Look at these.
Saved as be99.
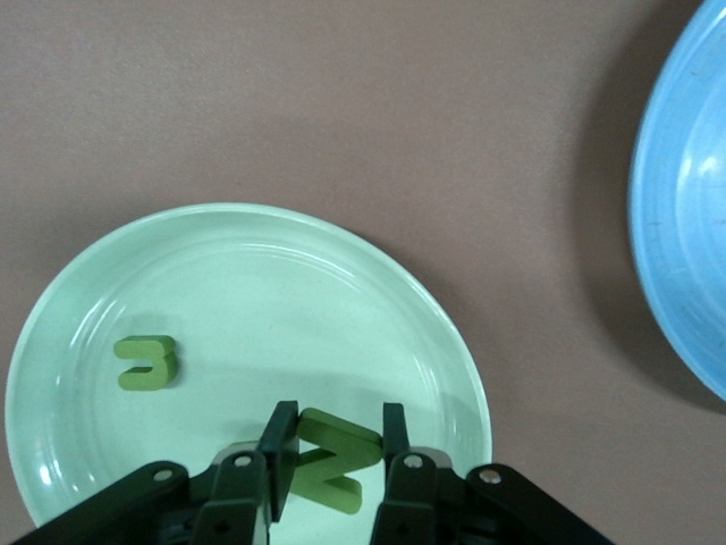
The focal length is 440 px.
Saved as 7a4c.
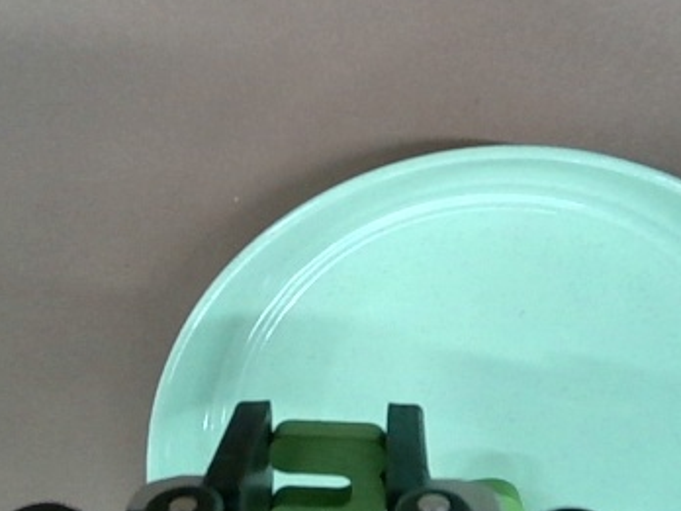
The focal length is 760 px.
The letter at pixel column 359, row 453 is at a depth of 15.5 centimetres.
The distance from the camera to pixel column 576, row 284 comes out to 21.2 centimetres.
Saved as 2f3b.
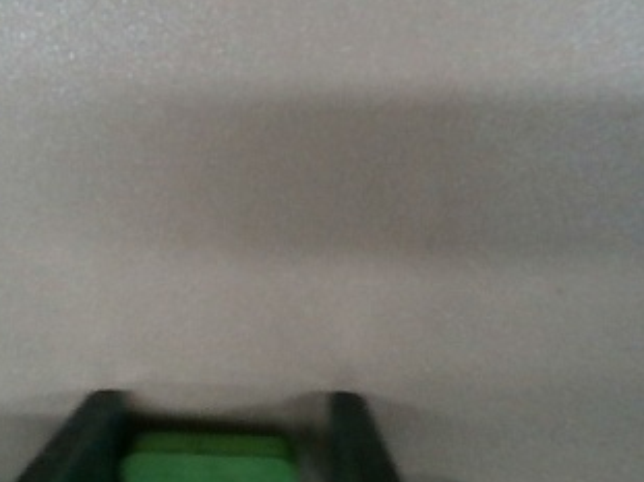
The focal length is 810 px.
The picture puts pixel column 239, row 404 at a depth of 15.8 centimetres.
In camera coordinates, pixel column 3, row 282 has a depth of 15.0 centimetres.
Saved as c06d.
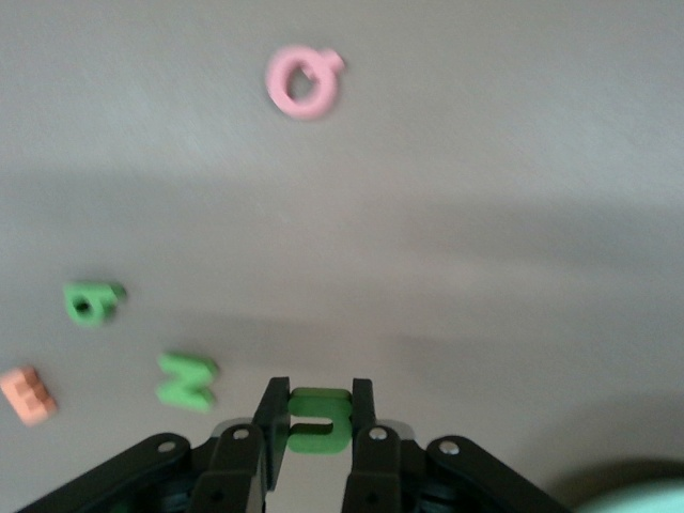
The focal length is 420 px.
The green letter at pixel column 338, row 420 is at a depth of 15.1 centimetres.
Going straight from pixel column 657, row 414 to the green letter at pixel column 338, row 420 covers 19.8 centimetres.
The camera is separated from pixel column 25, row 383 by 26.0 centimetres.
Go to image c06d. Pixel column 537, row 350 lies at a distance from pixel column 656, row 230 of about 8.6 centimetres.
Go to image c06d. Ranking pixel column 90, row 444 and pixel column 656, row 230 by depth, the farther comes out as pixel column 90, row 444.
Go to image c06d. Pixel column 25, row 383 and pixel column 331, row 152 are 24.1 centimetres apart.
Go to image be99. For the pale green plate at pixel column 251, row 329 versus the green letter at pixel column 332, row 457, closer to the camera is the green letter.
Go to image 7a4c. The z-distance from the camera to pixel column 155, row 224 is 22.7 centimetres.
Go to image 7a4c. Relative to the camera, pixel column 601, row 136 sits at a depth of 20.3 centimetres.
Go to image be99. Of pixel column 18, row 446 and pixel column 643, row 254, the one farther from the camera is pixel column 18, row 446.
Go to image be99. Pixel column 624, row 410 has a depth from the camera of 18.8 centimetres.
